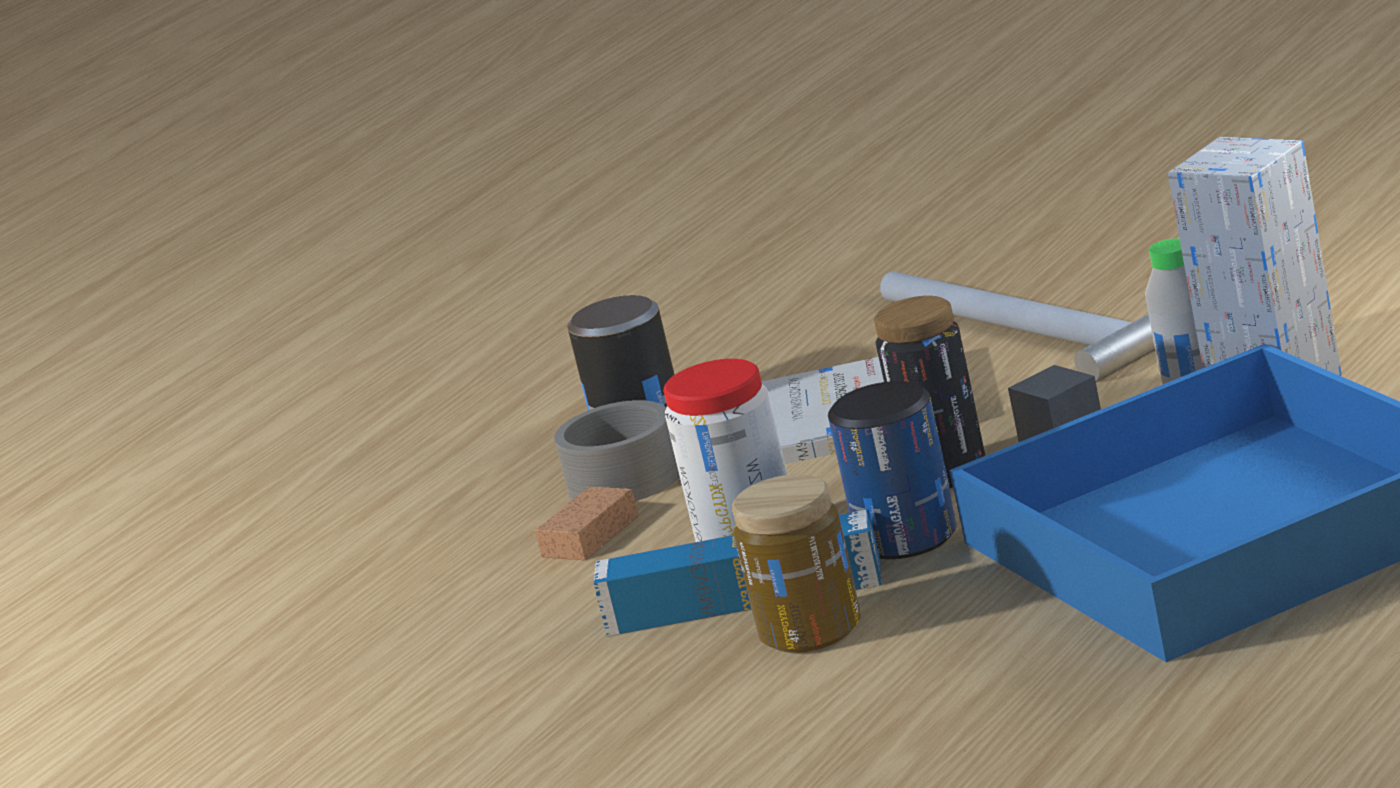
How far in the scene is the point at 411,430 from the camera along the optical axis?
3.030m

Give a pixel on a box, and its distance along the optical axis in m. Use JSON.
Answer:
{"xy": [586, 523], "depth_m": 2.707}

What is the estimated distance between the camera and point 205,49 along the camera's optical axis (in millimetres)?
4346

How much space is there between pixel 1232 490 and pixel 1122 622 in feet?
0.706

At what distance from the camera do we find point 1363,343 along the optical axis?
9.058ft

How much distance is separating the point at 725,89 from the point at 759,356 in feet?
2.534

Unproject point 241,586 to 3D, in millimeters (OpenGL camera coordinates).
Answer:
(-355, -149, -2802)

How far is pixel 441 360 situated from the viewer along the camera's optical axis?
10.402 ft

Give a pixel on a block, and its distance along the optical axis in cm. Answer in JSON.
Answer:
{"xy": [1052, 400], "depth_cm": 267.6}

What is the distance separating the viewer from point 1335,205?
3044 mm

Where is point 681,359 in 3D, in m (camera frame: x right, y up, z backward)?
(-0.016, 0.029, -3.045)

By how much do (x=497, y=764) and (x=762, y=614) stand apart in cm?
21.0

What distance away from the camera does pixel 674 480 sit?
280.5 centimetres

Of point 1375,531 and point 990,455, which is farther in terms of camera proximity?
point 990,455

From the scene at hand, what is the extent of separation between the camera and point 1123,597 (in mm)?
2374

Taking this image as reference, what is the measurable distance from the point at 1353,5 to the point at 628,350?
3.414 ft

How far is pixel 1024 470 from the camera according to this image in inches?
101.73

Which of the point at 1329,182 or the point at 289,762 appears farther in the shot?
the point at 1329,182

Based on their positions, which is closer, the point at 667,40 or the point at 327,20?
the point at 667,40
